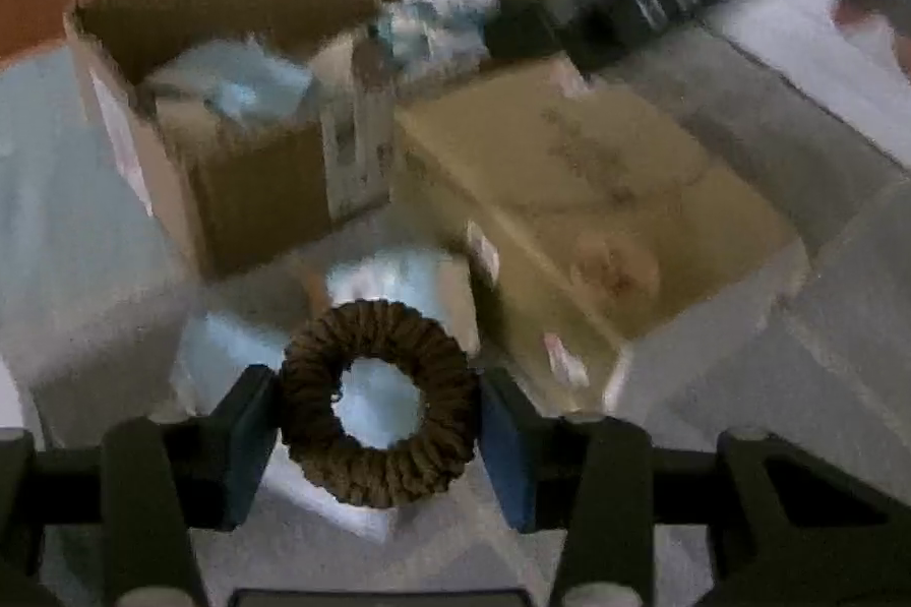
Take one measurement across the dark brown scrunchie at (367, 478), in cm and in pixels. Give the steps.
Real size: about 4.1 cm
Edge pixels: (378, 301), (378, 507)
Apparent size = 507 - 301 = 206 px
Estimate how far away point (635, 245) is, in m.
0.23
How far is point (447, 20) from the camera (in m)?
0.37
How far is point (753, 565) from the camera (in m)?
0.06
